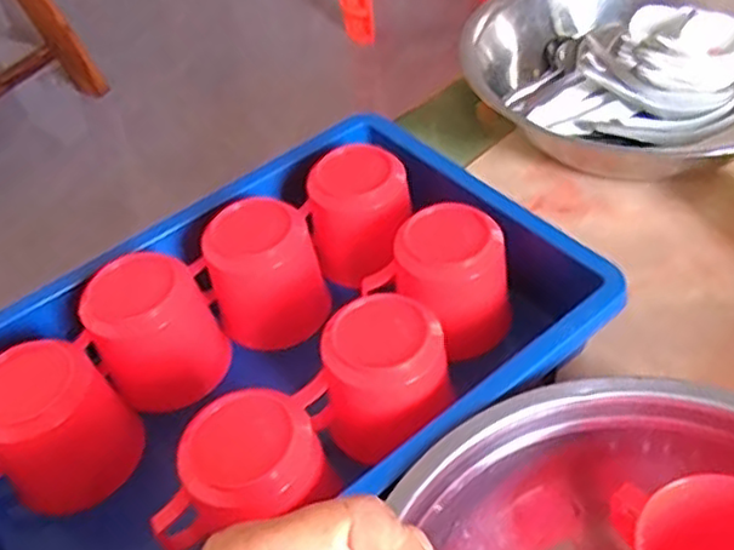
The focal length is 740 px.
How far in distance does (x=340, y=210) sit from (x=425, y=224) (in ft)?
0.207

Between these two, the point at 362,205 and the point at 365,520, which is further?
the point at 362,205

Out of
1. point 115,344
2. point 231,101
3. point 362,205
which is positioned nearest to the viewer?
point 115,344

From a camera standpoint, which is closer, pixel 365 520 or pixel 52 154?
pixel 365 520

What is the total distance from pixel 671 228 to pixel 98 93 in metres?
1.447

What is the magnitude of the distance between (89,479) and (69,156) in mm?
1234

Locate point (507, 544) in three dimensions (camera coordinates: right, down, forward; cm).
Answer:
(7.1, 13.5, 37.0)

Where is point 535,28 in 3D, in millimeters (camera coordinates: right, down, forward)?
(151, -222, 662)

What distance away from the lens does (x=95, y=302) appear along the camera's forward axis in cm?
43.8

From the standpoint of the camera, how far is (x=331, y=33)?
5.632 ft

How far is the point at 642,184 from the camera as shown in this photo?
1.826ft

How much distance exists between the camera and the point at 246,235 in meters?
0.456

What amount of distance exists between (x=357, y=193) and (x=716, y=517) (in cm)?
27.3

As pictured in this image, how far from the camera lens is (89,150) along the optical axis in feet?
5.063

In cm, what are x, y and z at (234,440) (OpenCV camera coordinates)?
(-6.3, 8.0, 36.0)

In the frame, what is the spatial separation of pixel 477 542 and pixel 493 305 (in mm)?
142

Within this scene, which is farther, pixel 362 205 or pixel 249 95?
pixel 249 95

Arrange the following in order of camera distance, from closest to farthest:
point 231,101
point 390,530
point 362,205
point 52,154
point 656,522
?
1. point 390,530
2. point 656,522
3. point 362,205
4. point 52,154
5. point 231,101

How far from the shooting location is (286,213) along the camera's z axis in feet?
1.516

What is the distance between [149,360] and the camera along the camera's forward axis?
1.416ft

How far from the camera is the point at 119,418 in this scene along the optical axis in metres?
0.418

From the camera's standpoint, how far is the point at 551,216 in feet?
1.816

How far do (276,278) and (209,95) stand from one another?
4.490ft
